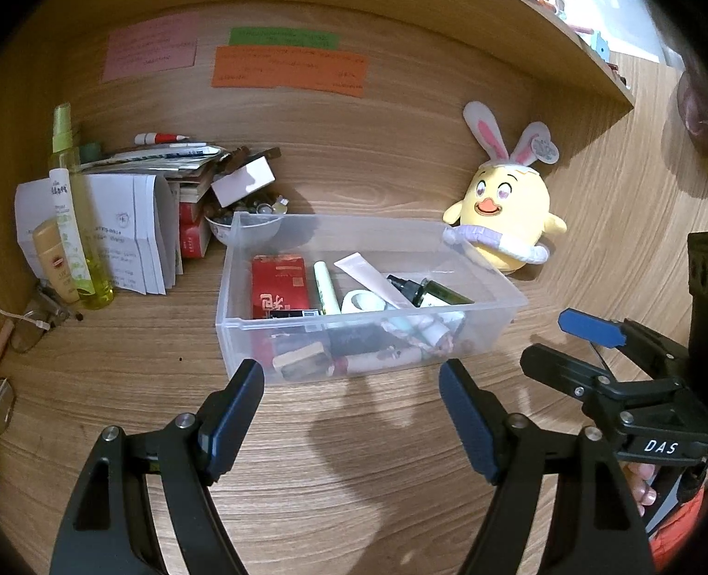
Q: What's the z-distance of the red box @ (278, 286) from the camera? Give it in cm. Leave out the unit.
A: 26.9
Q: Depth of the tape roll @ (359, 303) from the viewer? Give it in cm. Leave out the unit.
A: 27.3
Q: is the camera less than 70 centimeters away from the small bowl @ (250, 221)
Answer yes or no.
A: Yes
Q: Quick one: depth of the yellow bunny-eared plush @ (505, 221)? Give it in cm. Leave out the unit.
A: 35.4
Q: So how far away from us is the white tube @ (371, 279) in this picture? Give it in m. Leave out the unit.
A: 0.288
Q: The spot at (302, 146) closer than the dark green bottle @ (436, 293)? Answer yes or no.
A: No
